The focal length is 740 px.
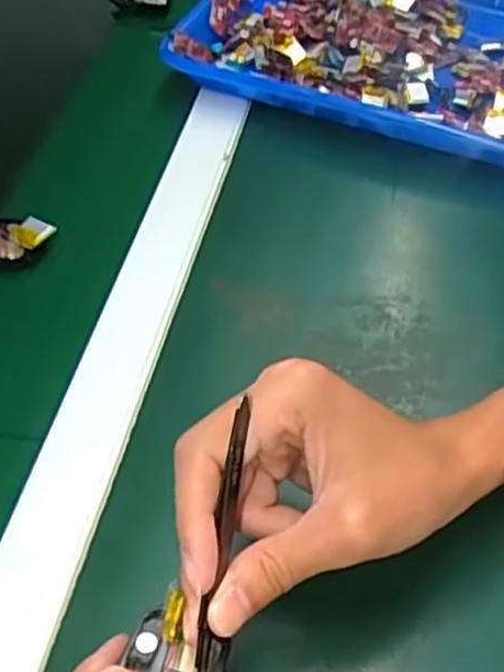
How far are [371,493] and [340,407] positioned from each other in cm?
3.6

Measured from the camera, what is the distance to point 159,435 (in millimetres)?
399

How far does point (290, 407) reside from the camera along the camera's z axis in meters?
0.27

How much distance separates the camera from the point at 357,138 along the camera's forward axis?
56.5cm

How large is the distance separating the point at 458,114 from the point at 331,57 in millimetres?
112

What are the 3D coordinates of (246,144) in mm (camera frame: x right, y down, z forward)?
(1, -136, 567)

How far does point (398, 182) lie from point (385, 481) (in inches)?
12.73

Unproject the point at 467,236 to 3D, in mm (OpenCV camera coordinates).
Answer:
(149, -67, 501)

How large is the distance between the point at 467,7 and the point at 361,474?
0.53 meters

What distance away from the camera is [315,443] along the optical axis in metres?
0.27

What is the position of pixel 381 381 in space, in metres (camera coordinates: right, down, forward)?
(0.074, 0.026, 0.407)

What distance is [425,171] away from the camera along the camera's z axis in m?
0.55

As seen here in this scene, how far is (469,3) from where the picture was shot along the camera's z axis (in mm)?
660

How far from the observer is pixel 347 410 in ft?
0.92

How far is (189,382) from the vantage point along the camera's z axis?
0.42m

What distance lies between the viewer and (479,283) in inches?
18.18

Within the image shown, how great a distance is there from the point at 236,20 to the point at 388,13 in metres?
0.12
